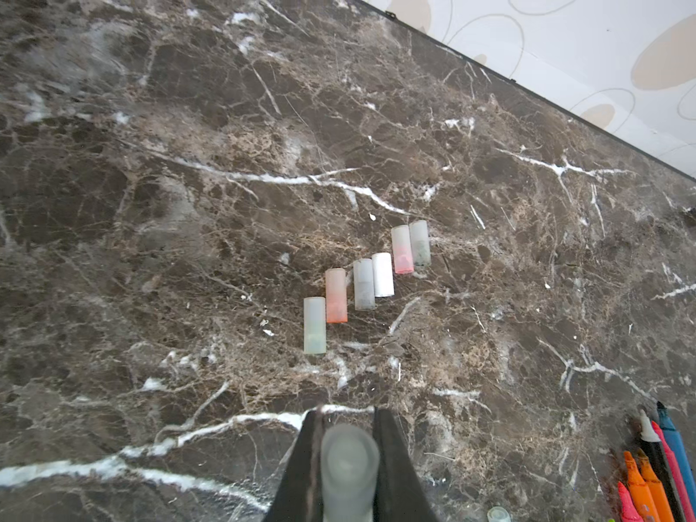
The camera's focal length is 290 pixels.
Estimate how far from the lens the spot at pixel (136, 28) is.
(A) 21 centimeters
(B) 44 centimeters
-> (A) 21 centimeters
How far is it from the spot at pixel (527, 380) over to the spot at pixel (609, 503)?
(A) 7 centimeters
(B) 3 centimeters
(C) 13 centimeters
-> (C) 13 centimeters
Any idea how far the spot at pixel (204, 45) is from the spot at pixel (417, 31)?
(A) 97 centimeters
(B) 24 centimeters
(C) 196 centimeters
(D) 48 centimeters
-> (B) 24 centimeters
closer one? the spot at pixel (112, 116) / the spot at pixel (204, 45)
(A) the spot at pixel (112, 116)
(B) the spot at pixel (204, 45)
-> (A) the spot at pixel (112, 116)
